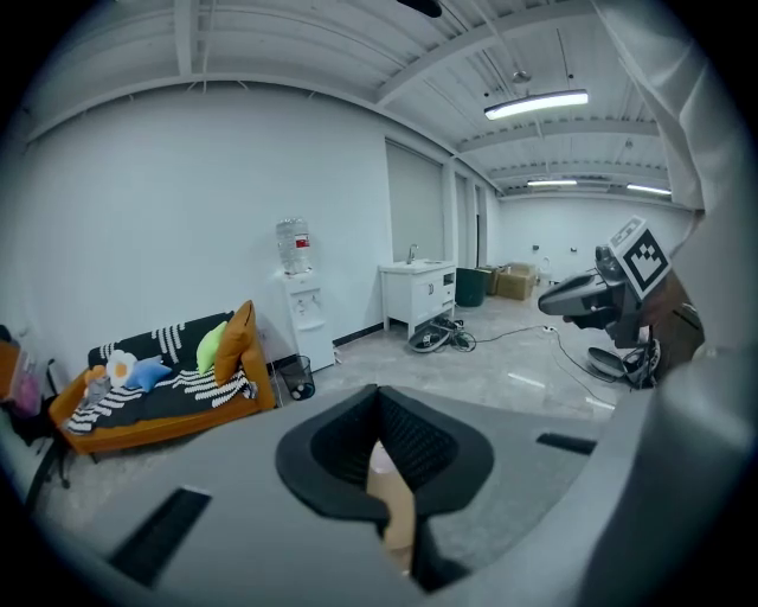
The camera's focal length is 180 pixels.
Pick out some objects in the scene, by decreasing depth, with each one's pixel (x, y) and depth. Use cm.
cardboard box: [493, 272], 347.1 cm
cardboard box: [515, 281], 315.0 cm
dark green bin: [471, 285], 276.7 cm
white water dispenser: [313, 334], 145.5 cm
clear water jug: [293, 238], 125.7 cm
black trash bin: [297, 376], 120.5 cm
orange pillow: [237, 336], 77.6 cm

